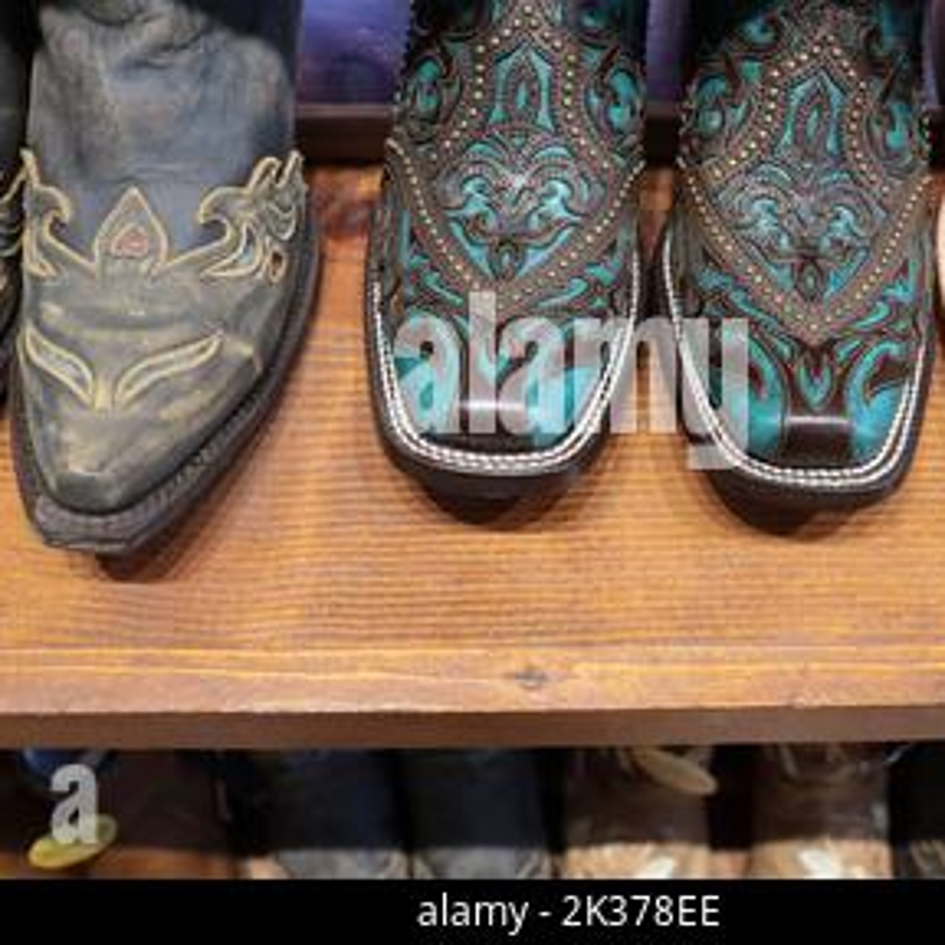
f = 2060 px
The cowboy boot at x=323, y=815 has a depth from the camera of 53.0 inches.
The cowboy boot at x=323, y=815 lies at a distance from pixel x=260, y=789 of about 1.7 inches.
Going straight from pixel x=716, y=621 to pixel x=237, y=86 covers 15.0 inches.
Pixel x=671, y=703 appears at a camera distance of 41.5 inches.
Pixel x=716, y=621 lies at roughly 42.4 inches from the camera.
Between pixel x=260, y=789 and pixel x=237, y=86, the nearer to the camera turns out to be pixel x=237, y=86.
